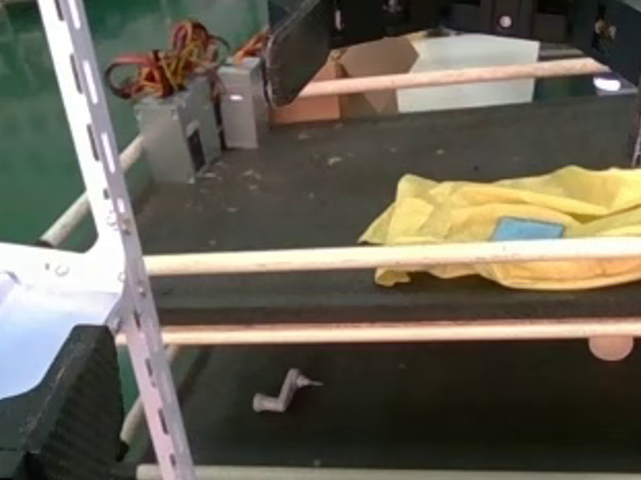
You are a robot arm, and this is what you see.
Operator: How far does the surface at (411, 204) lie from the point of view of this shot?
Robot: approximately 130 centimetres
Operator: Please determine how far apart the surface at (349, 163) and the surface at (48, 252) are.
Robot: approximately 95 centimetres
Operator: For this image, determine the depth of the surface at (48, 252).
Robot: approximately 69 centimetres
